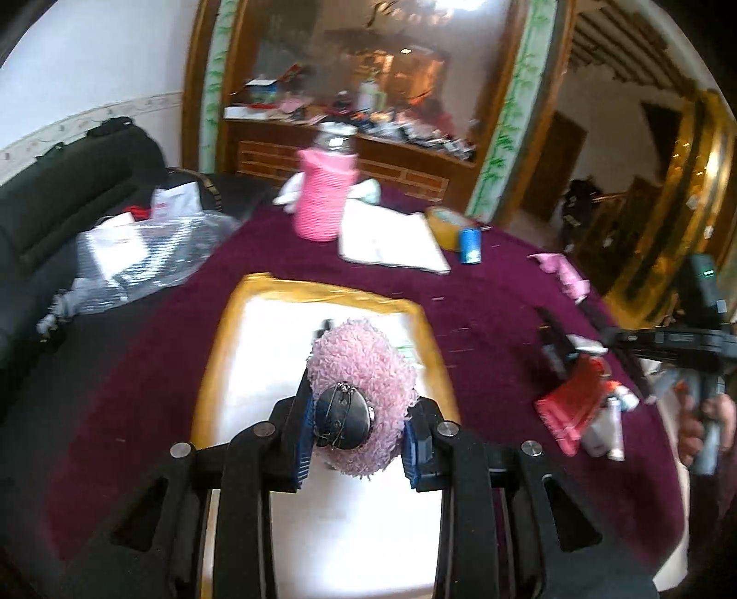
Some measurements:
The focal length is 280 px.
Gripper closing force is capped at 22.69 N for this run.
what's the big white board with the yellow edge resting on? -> It's lying on the dark purple cloth covering the table.
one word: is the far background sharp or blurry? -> Blurry
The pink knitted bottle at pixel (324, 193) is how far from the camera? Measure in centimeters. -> 37.9 centimetres.
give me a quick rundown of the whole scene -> A black gripper is holding something fluffy and pink above a white, yellow-edged board on a table with a dark purple cloth. A pink-covered bottle, white paper or cloth and a small blue cylinder sit towards the back, with a pile of mixed items on the right. There's a black couch on the left, a large mirror behind, and a hand holding another gripper at the right edge.
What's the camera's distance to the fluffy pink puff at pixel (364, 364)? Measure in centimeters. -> 9.4 centimetres.
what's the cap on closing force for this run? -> 22.69 N
